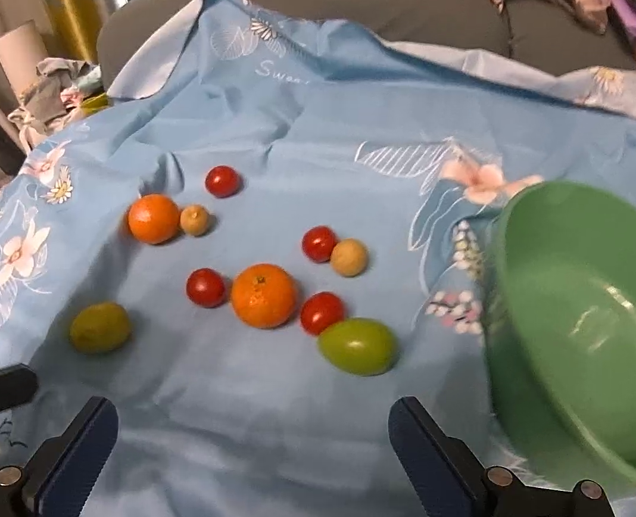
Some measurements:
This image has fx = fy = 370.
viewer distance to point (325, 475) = 14.7 centimeters
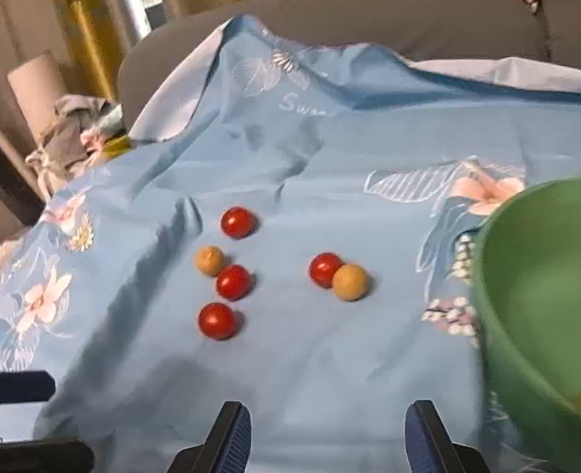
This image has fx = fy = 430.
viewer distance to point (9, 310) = 42.6 centimeters
